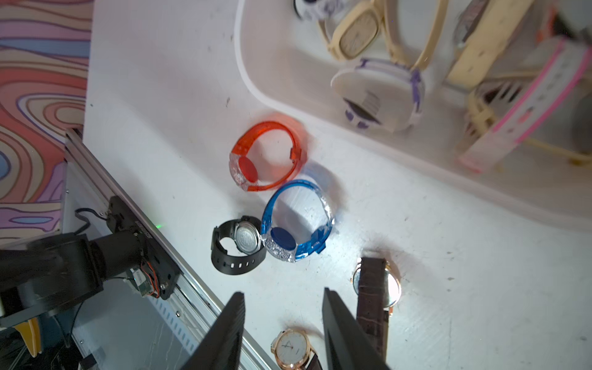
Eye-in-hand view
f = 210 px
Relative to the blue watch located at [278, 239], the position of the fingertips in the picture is lower.
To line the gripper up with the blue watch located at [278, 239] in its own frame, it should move 1 cm left and 5 cm down.
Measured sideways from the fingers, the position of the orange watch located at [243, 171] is 5 cm left.
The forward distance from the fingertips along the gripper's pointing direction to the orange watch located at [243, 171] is 13 cm.
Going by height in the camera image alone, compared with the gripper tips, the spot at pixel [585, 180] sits higher.
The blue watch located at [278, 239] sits 21 cm from the camera.
